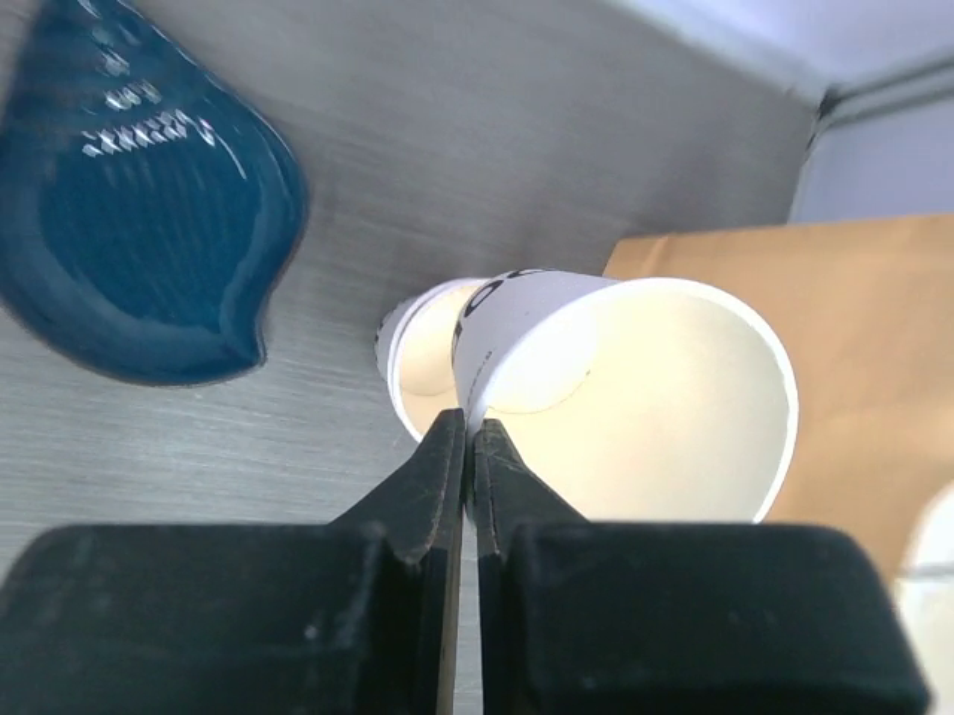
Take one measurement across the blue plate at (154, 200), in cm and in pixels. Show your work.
Physical size ≈ 17.3 cm
Opposite edges: (93, 368), (187, 57)
Size in pixels = √((187 − 93)² + (368 − 57)²) = 325 px
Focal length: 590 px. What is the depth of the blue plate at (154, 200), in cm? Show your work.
Depth = focal length × physical size ÷ size in pixels = 590 × 17.3 ÷ 325 = 31.4 cm
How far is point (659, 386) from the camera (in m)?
0.19
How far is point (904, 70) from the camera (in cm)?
44.3
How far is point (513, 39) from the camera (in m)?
0.40
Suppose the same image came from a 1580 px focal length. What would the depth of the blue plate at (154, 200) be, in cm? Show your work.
Depth = focal length × physical size ÷ size in pixels = 1580 × 17.3 ÷ 325 = 84.1 cm
